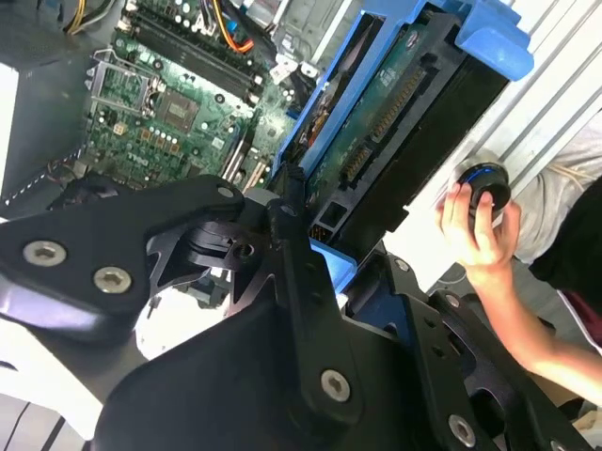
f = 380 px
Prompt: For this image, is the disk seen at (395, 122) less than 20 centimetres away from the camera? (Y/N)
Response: Y

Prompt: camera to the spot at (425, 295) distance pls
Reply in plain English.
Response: Looks like 12 centimetres.

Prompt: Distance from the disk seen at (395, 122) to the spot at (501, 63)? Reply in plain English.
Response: Just about 3 centimetres.

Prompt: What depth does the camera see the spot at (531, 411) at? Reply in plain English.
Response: 8 centimetres.

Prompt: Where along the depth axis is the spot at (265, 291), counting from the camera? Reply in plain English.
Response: Estimated at 9 centimetres.

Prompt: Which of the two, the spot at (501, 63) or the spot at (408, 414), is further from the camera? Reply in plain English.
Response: the spot at (501, 63)

